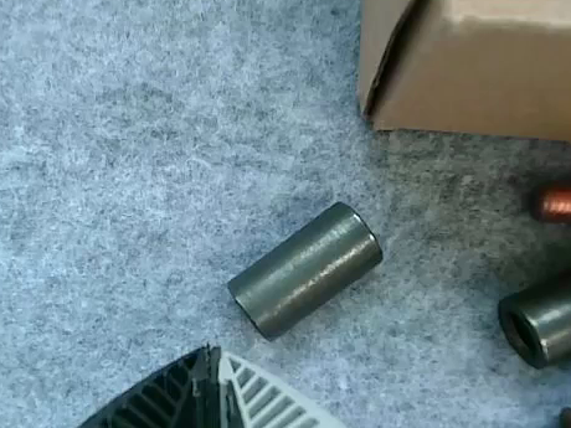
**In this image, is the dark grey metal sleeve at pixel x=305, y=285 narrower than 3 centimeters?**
yes

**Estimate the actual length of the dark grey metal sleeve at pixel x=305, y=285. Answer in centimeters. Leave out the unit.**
3.3

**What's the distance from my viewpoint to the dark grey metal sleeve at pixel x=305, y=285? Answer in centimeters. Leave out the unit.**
12.4

